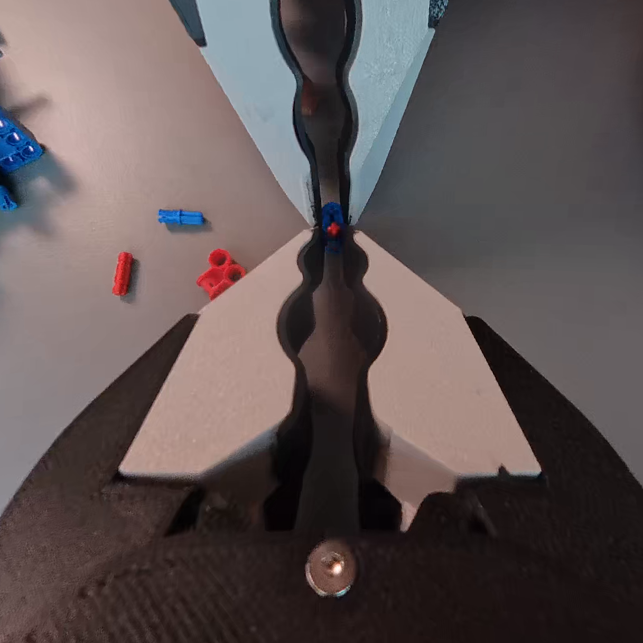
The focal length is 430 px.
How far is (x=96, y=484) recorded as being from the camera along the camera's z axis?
0.067 metres

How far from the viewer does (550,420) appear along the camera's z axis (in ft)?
0.242

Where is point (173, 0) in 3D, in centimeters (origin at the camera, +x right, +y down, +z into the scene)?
(-3.6, -8.0, 9.8)

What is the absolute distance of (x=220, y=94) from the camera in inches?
6.55

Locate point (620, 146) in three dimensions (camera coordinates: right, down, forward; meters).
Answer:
(0.120, -0.071, 0.159)

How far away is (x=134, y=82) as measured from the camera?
0.168 m

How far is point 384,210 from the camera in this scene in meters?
0.158

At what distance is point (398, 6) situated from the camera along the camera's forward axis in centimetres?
10.2

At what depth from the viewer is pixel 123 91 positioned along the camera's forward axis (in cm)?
16.7

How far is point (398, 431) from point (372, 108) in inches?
3.60

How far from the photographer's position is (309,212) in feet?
0.461

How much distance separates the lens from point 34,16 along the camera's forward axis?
0.173 meters

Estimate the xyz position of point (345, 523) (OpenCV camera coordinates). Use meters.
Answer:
(0.008, 0.062, 0.142)
